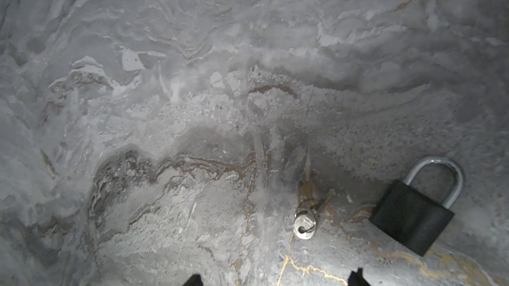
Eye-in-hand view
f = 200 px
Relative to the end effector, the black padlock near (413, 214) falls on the right.
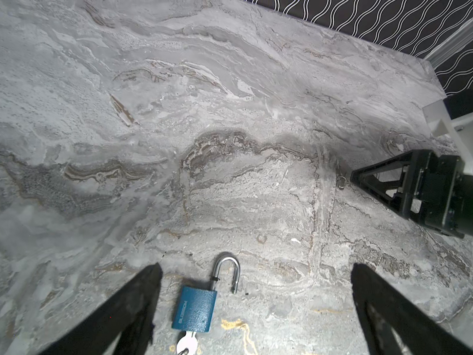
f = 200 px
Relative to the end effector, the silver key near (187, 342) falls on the left.
